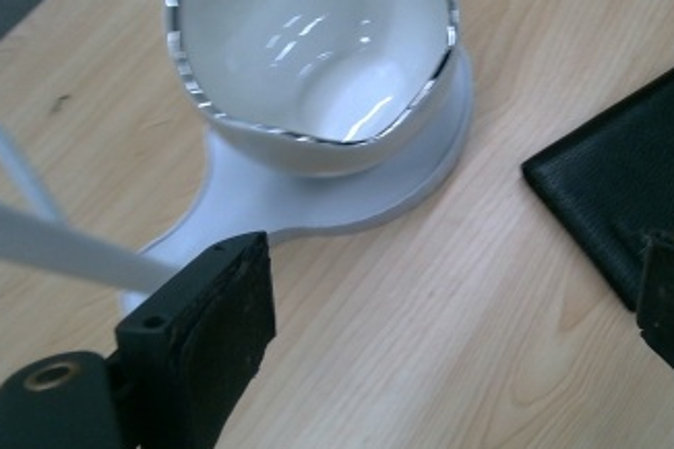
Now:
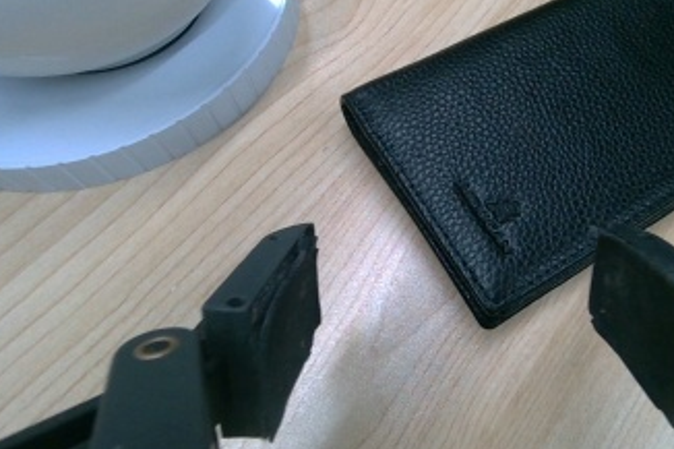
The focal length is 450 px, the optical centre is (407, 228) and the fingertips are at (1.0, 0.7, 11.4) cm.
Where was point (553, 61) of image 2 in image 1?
[668, 127]
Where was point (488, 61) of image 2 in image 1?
[620, 129]
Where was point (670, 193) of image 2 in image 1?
out of view
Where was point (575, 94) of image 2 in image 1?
out of view
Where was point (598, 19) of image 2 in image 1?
out of view
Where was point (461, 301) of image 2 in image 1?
[614, 296]
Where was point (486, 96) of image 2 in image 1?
[619, 156]
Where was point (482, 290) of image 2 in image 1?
[629, 288]
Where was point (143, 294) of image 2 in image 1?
[413, 298]
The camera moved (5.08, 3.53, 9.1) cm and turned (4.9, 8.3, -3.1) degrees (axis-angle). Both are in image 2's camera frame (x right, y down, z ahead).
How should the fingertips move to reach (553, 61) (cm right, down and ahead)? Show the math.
In image 1: (668, 127)
Lens distortion: small
Corrected for the turn = (668, 127) rotated by (-4.9, -8.3, 3.1) degrees = (588, 184)
Shift in y = 184 - 61 = 123 px
Pixels from centre = 184 - 228 = -44 px
Depth = (focal length · move down - pixels from centre · move ahead) / shift = (450 · 3.53 - (-44) · 9.1) / 123 = (1588.5 - (-400.4)) / 123 = 1988.9 / 123 = 16.2 cm
Right of the camera = (x - centre x) · depth / focal length = (553 - 407) · 16.2 / 450 = 5.3 cm
Down from the camera = (y - centre y) · depth / focal length = (61 - 228) · 16.2 / 450 = -6.0 cm
From the fingertips = (right, down, depth) - fingertips = (5.3, -6.0, 16.2) - (1.0, 0.7, 11.4) = (4.3, -6.7, 4.8) cm
If I closed now, would that point be between the fingertips? no
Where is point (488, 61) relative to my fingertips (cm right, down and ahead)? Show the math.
In image 1: (620, 129)
Lens distortion: small
Corrected for the turn = (620, 129) rotated by (-4.9, -8.3, 3.1) degrees = (546, 182)
Shift in y = 182 - 61 = 121 px
Pixels from centre = 182 - 228 = -46 px
Depth = (focal length · move down - pixels from centre · move ahead) / shift = (450 · 3.53 - (-46) · 9.1) / 121 = (1588.5 - (-418.6)) / 121 = 2007.1 / 121 = 16.6 cm
Right of the camera = (x - centre x) · depth / focal length = (488 - 407) · 16.6 / 450 = 3.0 cm
Down from the camera = (y - centre y) · depth / focal length = (61 - 228) · 16.6 / 450 = -6.2 cm
From the fingertips = (right, down, depth) - fingertips = (3.0, -6.2, 16.6) - (1.0, 0.7, 11.4) = (2.0, -6.9, 5.2) cm
If I closed now, would that point be between the fingertips? no
